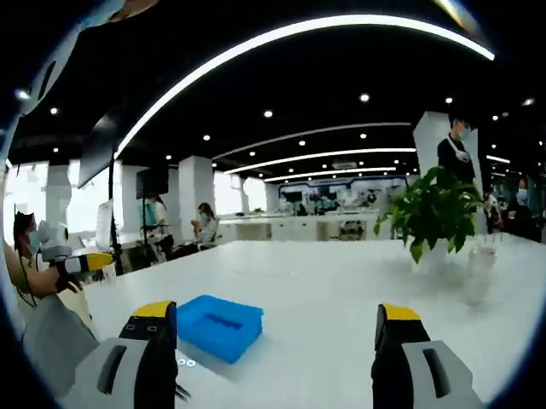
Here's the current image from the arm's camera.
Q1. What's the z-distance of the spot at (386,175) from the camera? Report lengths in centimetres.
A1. I'd say 424.2 centimetres.

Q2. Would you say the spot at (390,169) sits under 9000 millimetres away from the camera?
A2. Yes.

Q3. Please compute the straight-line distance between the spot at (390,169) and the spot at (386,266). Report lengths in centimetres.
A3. The distance is about 494.4 centimetres.

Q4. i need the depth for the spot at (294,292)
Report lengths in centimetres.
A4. Looks like 37.5 centimetres.

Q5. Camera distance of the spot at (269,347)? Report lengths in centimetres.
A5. Depth: 22.1 centimetres.

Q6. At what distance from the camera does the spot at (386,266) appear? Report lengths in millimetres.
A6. The depth is 496 millimetres.

